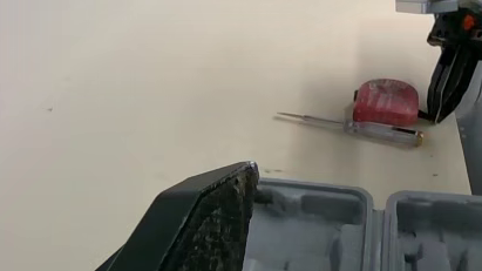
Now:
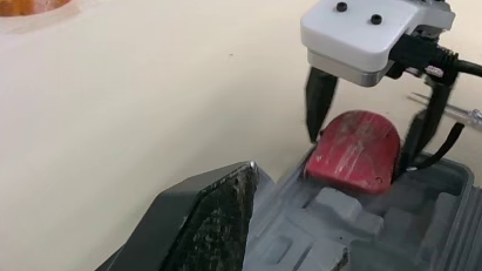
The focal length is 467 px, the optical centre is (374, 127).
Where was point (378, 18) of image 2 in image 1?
moved
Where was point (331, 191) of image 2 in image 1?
hidden
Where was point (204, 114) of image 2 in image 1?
[36, 191]
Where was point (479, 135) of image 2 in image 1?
[362, 146]
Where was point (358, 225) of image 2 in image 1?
out of view
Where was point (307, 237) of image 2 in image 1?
out of view
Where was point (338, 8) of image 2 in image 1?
moved
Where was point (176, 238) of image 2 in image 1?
on the gripper
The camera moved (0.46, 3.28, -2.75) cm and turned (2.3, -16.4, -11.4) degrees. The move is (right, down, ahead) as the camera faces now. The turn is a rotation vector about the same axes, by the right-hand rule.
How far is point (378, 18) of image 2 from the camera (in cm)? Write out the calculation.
In image 1: it moved, so can't triangulate
Depth by eye ≈ 25.2 cm
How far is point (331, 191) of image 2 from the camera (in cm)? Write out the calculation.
In image 1: hidden, so can't triangulate
Depth by eye ≈ 31.5 cm
